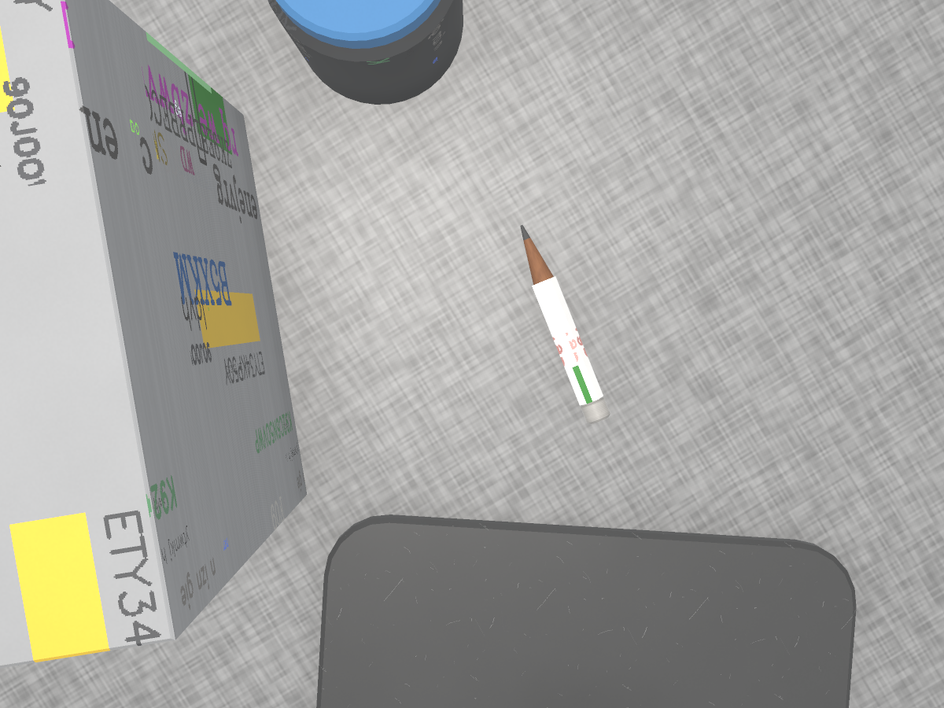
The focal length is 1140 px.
In this photo, does point (125,207) lie less than 20cm from the point the shot was taken from? Yes or no? No.
Which is nearer to us in this shot, point (378,20) or the pencil located at (566,336)? Point (378,20).
Work out how far point (245,560) is from the camera's viewpoint. [cm] 34.8cm.
How far away does point (174,5) sit from the point where this was shot in cm? 47.0cm.
Calculate the distance from the pencil located at (566,336) to point (174,5). [cm] 21.1cm.
how far away is point (638,569) from the camera in this shot
[cm] 46.9cm.
Need depth of point (569,23) from the camera. [cm] 47.0cm.
